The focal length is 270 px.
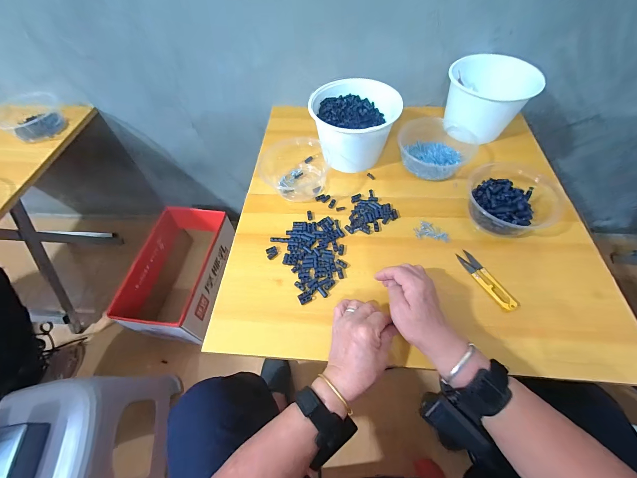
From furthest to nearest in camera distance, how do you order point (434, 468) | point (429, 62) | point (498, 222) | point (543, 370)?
1. point (434, 468)
2. point (429, 62)
3. point (498, 222)
4. point (543, 370)

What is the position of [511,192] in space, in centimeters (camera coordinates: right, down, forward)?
(31.0, -7.4, 43.9)

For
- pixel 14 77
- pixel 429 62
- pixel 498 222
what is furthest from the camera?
pixel 14 77

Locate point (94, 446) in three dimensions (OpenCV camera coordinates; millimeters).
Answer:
(-404, 375, 494)

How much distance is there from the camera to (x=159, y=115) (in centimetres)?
71.6

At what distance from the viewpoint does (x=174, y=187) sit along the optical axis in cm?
94.8

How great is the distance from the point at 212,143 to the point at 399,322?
72.0cm

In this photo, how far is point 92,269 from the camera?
1139 millimetres

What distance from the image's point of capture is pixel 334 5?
537 millimetres

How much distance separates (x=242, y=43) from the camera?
588mm

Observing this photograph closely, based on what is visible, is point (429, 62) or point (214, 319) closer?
point (214, 319)

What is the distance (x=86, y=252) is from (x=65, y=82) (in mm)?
729

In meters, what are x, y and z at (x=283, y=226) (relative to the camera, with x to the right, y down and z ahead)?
(-0.061, -0.021, 0.475)

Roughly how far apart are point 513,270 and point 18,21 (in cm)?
106.9

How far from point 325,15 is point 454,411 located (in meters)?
0.695

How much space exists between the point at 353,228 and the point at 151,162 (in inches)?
29.21

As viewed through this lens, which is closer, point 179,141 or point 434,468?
point 434,468

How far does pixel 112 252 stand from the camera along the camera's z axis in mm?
1068

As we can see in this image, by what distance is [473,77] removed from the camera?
52.4 centimetres

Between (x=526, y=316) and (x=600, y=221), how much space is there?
71.1 centimetres

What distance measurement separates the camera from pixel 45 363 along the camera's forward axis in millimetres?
747

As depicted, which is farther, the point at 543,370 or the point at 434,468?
the point at 434,468

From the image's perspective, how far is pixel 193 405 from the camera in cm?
37.7
